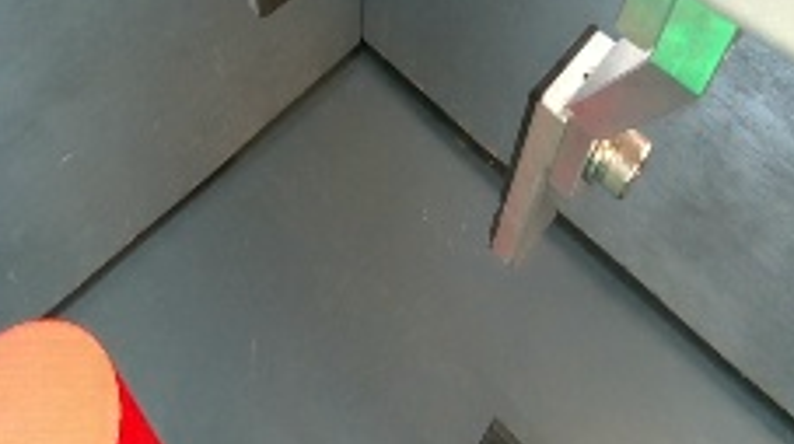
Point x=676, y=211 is 36 millimetres above the table.
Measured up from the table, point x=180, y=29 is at 60 millimetres.
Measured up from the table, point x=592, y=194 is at 22 millimetres.
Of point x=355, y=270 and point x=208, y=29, point x=208, y=29 is higher.
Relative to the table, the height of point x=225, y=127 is 16 millimetres.
